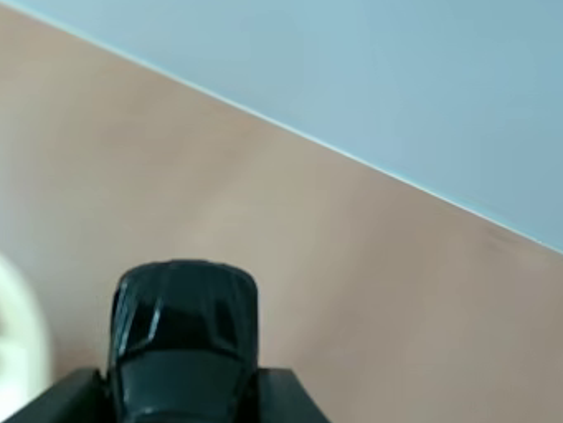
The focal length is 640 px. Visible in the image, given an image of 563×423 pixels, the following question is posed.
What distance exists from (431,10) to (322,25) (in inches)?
2.38

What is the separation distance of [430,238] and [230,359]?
0.22m

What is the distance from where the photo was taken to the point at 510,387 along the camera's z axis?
0.27 meters

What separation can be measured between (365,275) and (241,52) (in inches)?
5.46

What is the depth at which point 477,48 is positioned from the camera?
0.25m

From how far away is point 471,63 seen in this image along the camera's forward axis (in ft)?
0.83

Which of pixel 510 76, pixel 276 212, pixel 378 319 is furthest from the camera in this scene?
pixel 276 212

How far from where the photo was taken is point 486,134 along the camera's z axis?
280 millimetres

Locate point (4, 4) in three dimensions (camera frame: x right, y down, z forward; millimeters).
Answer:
(-205, -153, 465)

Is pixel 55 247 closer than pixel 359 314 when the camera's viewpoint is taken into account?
No

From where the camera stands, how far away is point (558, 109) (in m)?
0.24

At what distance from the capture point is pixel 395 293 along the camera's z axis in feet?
0.99

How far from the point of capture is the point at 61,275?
1.082ft

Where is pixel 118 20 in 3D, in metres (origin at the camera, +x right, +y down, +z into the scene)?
(-0.105, -0.123, 0.409)

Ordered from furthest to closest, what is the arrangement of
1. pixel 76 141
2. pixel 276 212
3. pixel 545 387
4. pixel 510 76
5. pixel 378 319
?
pixel 76 141, pixel 276 212, pixel 378 319, pixel 545 387, pixel 510 76

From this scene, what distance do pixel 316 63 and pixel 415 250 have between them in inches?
4.07

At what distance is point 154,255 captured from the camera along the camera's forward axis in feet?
1.08

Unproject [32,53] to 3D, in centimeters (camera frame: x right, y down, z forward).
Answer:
(-17.0, -10.8, 43.0)

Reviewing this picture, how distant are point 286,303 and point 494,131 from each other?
12.1 cm

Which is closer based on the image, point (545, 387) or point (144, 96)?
point (545, 387)

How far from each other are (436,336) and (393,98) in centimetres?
11.1

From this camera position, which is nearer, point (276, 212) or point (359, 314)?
point (359, 314)

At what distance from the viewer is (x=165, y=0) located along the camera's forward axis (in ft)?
1.17
